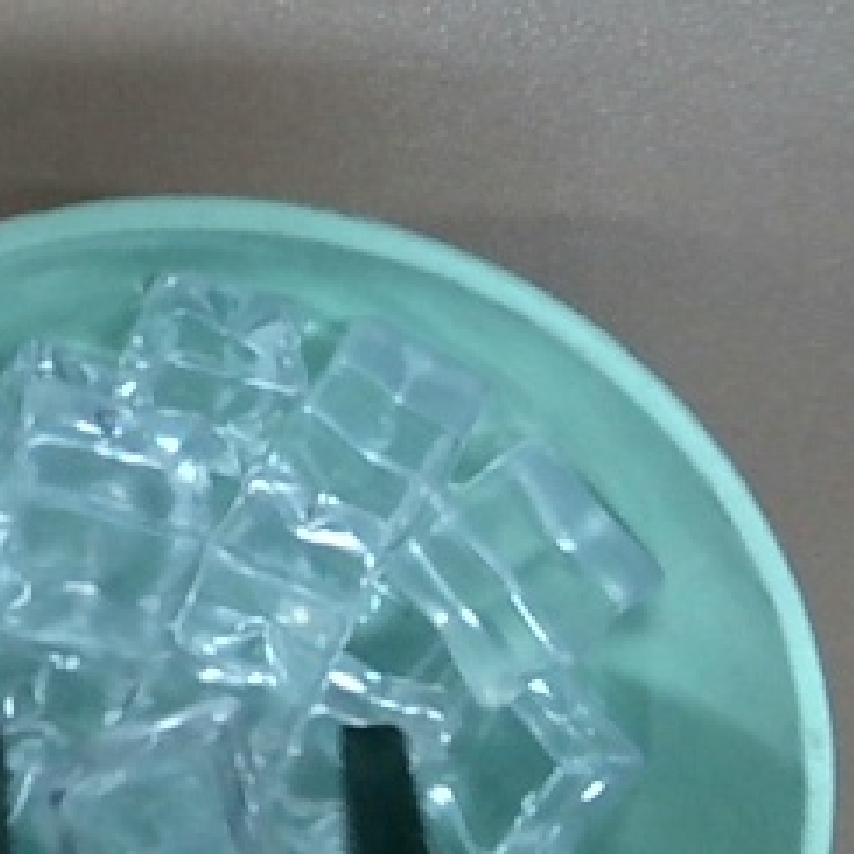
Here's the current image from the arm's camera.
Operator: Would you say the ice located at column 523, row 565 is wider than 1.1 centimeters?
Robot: yes
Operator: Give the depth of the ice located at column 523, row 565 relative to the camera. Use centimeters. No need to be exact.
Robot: approx. 17 centimeters
